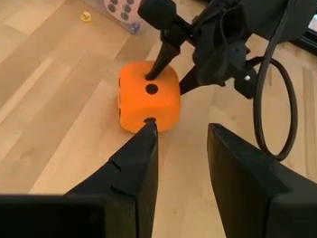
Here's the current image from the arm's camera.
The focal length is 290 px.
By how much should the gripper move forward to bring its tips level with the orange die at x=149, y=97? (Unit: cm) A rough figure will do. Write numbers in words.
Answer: Twenty-six centimetres.
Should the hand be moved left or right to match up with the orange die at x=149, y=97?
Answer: Left.
